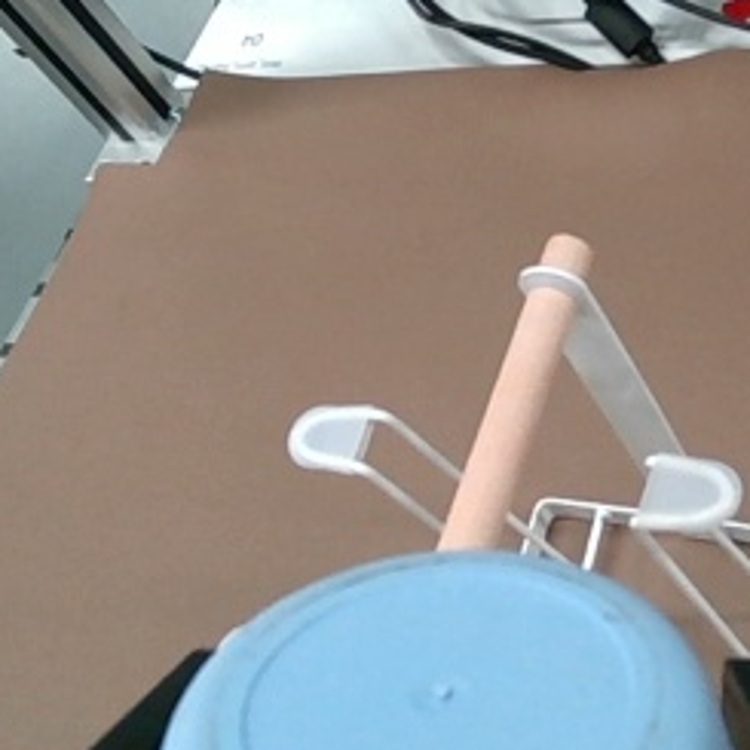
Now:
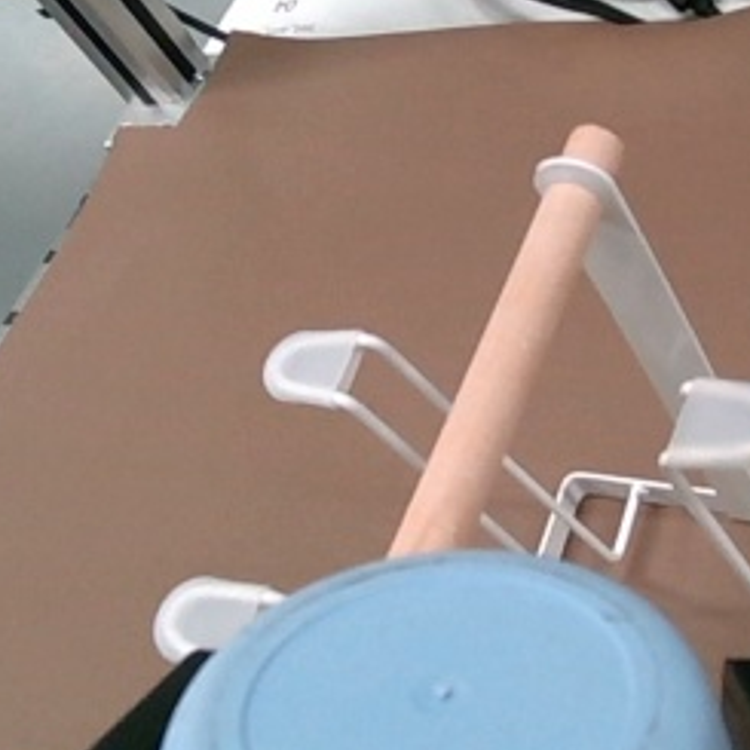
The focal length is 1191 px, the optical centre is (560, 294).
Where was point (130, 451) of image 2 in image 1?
[132, 479]
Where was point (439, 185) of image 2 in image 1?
[410, 225]
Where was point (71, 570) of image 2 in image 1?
[84, 592]
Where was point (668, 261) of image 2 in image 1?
[623, 300]
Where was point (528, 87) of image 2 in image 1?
[488, 131]
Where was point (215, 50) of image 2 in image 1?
[187, 87]
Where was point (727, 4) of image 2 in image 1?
[670, 52]
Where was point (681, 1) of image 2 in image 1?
[628, 49]
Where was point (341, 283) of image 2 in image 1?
[322, 319]
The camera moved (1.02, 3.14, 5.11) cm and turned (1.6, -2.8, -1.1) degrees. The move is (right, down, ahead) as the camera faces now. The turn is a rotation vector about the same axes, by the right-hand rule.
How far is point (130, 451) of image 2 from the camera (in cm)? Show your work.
Match in image 1: (132, 479)
Lens distortion: small
Without the rotation = (132, 479) rotated by (-1.6, 2.8, 1.1) degrees = (191, 502)
Parallax in x = 191 - 130 = 61 px
Pixels from centre = 191 - 560 = -369 px
Depth = (focal length * move right - pixels from centre * move ahead) / parallax = (1191 * 1.02 - (-369) * 5.11) / 61 = (1214.82 - (-1885.59)) / 61 = 3100.41 / 61 = 50.8 cm
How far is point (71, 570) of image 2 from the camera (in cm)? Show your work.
Match in image 1: (84, 592)
Lens distortion: small
Without the rotation = (84, 592) rotated by (-1.6, 2.8, 1.1) degrees = (141, 613)
Parallax in x = 141 - 71 = 70 px
Pixels from centre = 141 - 560 = -419 px
Depth = (focal length * move right - pixels from centre * move ahead) / parallax = (1191 * 1.02 - (-419) * 5.11) / 70 = (1214.82 - (-2141.09)) / 70 = 3355.91 / 70 = 47.9 cm
